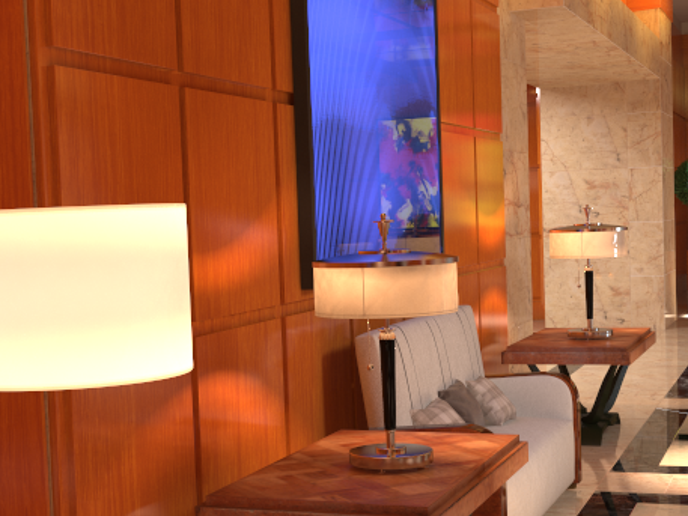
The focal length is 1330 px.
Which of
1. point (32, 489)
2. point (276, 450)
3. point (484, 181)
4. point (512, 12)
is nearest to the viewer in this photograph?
point (32, 489)

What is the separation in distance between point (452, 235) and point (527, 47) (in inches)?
170

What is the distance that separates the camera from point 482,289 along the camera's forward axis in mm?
8112

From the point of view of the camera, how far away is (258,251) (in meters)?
4.78

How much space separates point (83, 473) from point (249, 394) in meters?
1.17

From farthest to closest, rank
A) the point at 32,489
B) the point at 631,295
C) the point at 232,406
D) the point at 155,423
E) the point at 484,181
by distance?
the point at 631,295 → the point at 484,181 → the point at 232,406 → the point at 155,423 → the point at 32,489

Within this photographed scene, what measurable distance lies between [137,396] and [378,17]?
2748mm

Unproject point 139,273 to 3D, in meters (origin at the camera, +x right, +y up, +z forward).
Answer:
(-0.22, -0.02, 1.43)

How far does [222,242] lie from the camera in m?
4.48

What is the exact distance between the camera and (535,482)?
564cm

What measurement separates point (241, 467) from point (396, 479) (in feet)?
2.40

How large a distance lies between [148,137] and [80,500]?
1117mm

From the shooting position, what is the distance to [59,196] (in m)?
3.50

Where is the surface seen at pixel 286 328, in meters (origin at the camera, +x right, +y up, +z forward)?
(-0.22, -0.27, 5.03)

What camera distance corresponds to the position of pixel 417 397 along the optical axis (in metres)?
5.58

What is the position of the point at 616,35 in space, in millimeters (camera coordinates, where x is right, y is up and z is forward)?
(2280, 1871, 11615)

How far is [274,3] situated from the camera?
4999mm

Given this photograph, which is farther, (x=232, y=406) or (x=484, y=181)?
(x=484, y=181)

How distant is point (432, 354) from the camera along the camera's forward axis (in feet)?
19.4

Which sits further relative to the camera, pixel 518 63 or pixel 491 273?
pixel 518 63

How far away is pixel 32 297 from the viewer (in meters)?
1.38

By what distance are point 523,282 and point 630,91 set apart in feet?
20.3

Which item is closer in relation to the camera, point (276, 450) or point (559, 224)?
point (276, 450)
